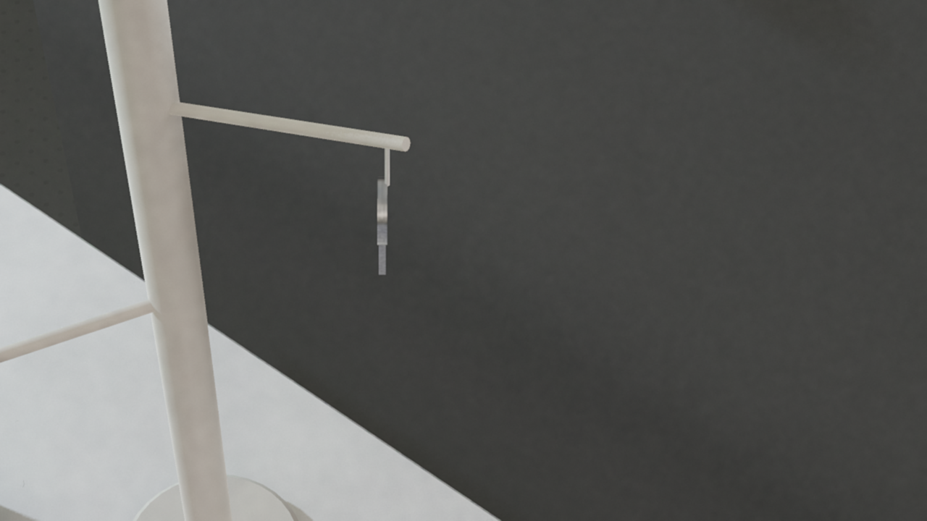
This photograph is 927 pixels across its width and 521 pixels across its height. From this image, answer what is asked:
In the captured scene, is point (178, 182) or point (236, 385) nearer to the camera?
point (178, 182)

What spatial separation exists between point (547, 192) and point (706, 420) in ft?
0.570

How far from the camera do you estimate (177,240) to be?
82.9 cm

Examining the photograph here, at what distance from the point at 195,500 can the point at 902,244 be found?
0.391 metres

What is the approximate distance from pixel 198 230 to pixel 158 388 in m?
0.252

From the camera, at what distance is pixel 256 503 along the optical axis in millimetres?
1095

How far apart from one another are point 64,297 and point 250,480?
188 mm

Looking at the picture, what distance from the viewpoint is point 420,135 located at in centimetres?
112.2

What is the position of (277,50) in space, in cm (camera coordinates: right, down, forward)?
(-11.4, -12.9, 115.9)

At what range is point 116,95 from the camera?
0.759m

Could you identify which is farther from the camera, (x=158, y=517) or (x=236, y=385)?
(x=236, y=385)

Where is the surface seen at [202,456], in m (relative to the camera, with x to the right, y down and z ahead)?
(-0.134, 0.101, 0.971)

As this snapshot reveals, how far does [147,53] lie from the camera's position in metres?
0.734

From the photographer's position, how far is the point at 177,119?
2.546 ft

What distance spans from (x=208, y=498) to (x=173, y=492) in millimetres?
99

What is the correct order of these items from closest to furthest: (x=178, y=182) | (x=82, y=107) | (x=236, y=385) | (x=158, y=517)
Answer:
(x=178, y=182), (x=158, y=517), (x=236, y=385), (x=82, y=107)

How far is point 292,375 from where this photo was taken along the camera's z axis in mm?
1451

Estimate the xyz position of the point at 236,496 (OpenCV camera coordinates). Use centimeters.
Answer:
(-13.2, 13.7, 109.8)

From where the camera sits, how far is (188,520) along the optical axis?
1030mm

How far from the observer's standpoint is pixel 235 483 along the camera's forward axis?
1.103 m

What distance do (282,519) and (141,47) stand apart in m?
0.428

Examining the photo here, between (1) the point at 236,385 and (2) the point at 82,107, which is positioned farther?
(2) the point at 82,107

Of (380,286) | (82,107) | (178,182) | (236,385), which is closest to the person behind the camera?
(178,182)
